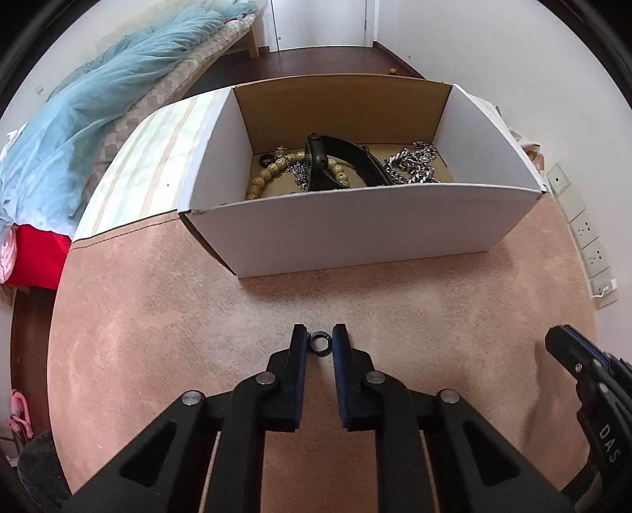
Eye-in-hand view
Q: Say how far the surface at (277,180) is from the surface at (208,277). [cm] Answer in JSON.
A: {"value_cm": 8.9}
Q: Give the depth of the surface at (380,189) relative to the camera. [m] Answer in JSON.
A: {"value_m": 0.081}
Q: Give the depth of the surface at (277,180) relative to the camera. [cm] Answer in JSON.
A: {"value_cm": 17.6}
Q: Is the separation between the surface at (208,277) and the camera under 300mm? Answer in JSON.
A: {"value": true}
